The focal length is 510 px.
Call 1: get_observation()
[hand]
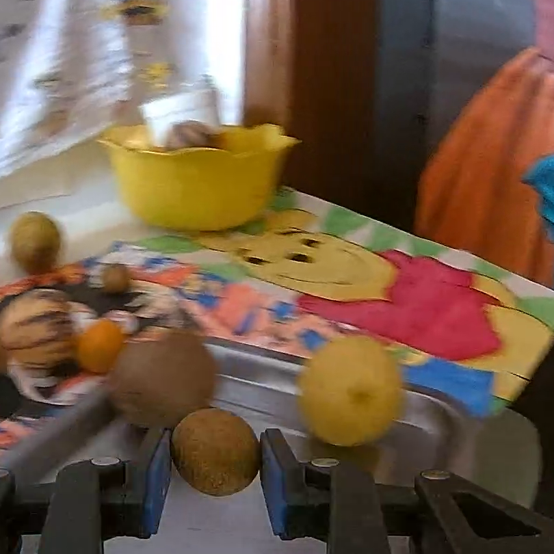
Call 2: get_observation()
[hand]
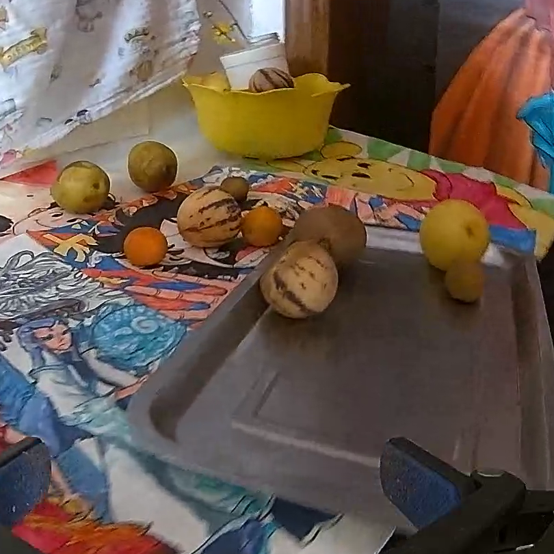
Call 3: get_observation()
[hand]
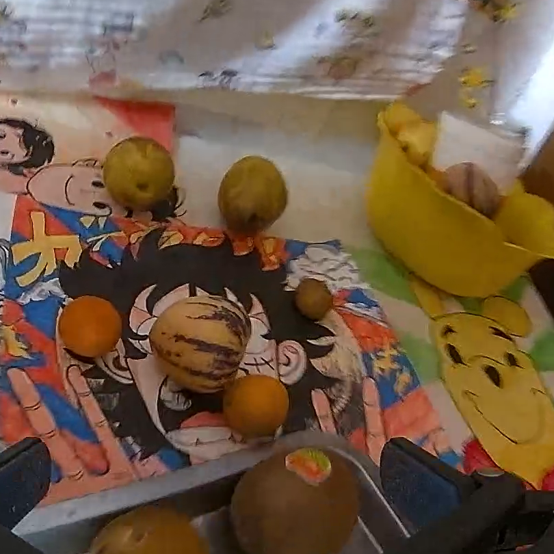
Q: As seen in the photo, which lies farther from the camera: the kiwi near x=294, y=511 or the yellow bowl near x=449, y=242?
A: The yellow bowl.
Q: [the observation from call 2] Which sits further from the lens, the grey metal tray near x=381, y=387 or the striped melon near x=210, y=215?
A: The striped melon.
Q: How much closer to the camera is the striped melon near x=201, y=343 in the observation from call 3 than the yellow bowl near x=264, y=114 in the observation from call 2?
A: 0.31 meters.
